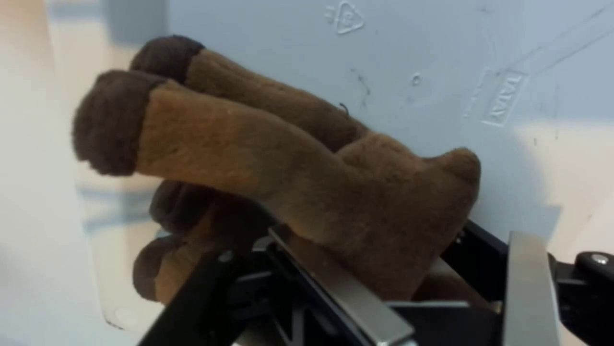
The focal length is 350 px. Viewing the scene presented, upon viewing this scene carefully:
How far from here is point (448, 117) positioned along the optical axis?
0.494 ft

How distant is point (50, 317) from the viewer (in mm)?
470

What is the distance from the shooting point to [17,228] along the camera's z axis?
0.39 meters

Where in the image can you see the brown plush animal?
[307,177]

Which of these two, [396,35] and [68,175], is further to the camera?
[68,175]

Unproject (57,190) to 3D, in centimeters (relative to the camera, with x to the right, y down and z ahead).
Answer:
(-25.2, 1.5, 35.3)

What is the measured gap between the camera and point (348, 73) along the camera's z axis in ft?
0.48

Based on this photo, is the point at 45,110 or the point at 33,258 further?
the point at 33,258

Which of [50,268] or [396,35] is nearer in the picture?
[396,35]

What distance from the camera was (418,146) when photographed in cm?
15.7

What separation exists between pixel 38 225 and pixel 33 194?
0.04 meters

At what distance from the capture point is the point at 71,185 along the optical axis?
34.6 centimetres

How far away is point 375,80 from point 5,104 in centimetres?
33.3

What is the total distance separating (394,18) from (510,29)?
0.04 m

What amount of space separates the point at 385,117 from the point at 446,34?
0.04 meters

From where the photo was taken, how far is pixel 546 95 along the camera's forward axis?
0.14m

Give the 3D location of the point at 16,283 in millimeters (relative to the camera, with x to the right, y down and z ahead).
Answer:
(-367, 136, 442)

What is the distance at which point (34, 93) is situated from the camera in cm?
29.9
